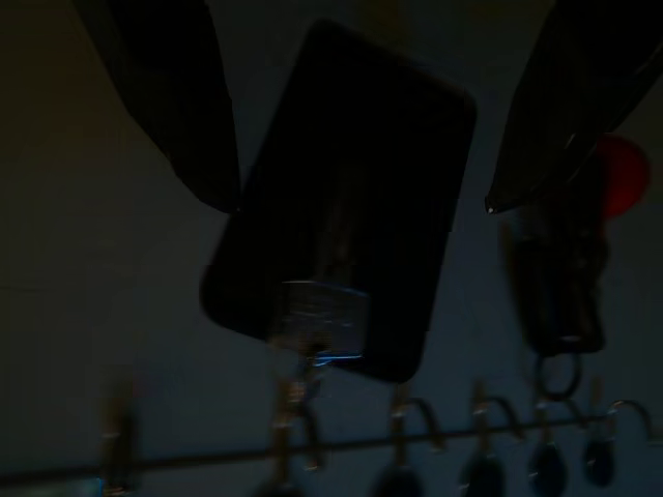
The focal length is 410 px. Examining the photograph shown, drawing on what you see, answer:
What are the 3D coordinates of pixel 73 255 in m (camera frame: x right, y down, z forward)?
(-0.062, 0.000, 0.098)

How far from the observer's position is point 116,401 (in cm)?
9.8

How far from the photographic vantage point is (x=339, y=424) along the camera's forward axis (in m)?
0.125

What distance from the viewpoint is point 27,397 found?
0.091 metres

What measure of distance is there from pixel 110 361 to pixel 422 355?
0.322ft

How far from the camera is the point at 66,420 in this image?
9.3cm

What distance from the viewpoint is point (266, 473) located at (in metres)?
0.111

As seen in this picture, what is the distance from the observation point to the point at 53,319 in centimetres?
9.5

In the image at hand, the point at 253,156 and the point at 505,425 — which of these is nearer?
the point at 253,156

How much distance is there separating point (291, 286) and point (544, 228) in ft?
0.413

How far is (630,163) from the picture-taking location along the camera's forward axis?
0.175 m

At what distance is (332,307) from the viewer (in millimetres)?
110

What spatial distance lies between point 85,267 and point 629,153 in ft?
0.687

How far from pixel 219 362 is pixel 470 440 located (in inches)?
4.01

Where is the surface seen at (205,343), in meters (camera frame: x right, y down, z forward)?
(-0.033, 0.023, 0.109)

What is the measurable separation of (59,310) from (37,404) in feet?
0.070

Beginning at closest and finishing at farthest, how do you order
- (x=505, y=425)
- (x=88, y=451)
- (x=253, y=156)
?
(x=88, y=451)
(x=253, y=156)
(x=505, y=425)

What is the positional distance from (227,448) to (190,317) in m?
0.036

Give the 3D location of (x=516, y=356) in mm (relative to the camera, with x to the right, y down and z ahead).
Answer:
(79, 43, 175)

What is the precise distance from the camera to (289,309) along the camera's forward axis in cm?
10.8

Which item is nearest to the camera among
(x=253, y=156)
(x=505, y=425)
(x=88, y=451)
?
(x=88, y=451)

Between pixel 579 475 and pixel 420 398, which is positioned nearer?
pixel 420 398
